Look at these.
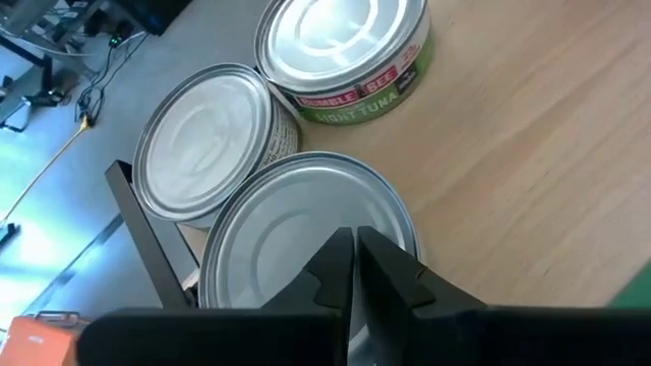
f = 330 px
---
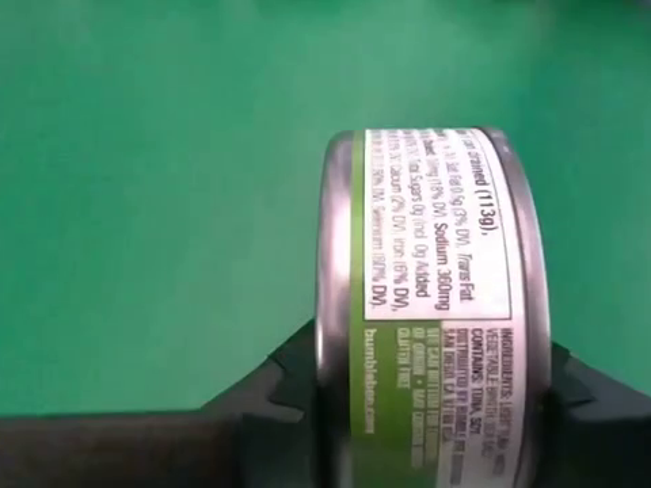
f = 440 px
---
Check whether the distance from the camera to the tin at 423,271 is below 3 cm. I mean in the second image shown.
No.
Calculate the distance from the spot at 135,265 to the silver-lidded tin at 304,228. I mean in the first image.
About 184.3 cm, straight-line.
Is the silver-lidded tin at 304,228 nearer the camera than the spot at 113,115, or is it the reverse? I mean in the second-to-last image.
The silver-lidded tin at 304,228.
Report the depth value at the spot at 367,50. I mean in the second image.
The depth is 18.3 cm.
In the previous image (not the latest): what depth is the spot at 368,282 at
Roughly 8.6 cm from the viewpoint.
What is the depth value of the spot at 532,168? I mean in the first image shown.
About 12.7 cm from the camera.
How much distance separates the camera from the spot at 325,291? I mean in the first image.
Its depth is about 6.4 cm.
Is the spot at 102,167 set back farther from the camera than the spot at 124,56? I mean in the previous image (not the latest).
No.
